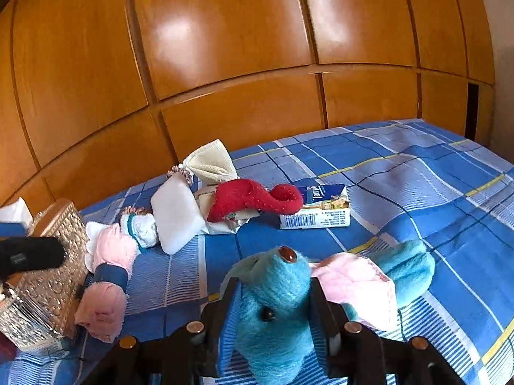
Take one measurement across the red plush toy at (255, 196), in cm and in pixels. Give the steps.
Real span: about 8.4 cm
Edges: (214, 201), (299, 192)
Span in the image = sqrt((299 - 214)^2 + (201 - 192)^2) = 85 px
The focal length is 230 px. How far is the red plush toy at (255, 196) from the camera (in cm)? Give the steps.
Depth = focal length * real span / span in the image = 230 * 8.4 / 85 = 22.7 cm
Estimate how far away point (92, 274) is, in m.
0.203
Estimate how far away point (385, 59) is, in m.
0.476
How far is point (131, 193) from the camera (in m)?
0.423
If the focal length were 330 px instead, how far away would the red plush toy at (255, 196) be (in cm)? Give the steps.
Depth = focal length * real span / span in the image = 330 * 8.4 / 85 = 32.6 cm
